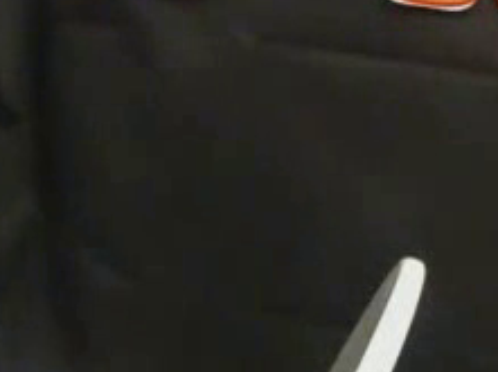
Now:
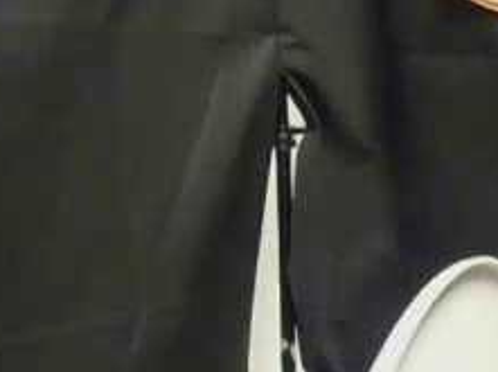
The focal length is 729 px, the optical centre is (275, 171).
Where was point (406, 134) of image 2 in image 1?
[38, 99]
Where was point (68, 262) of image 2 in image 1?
out of view
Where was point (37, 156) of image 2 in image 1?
out of view
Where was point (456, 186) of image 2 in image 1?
[88, 150]
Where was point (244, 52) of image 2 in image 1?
out of view
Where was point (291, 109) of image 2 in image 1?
out of view
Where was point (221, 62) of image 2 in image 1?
out of view
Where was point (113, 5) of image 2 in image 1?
out of view
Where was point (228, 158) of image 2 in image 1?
out of view
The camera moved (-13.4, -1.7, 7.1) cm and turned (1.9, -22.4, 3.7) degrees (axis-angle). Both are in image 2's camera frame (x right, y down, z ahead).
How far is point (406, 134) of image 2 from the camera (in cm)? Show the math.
In image 1: (38, 99)
Lens distortion: too large to triangulate
Depth by eye ~ 112.7 cm
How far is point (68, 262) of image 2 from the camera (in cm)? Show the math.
In image 1: out of view, so can't triangulate
Depth by eye ~ 90.5 cm
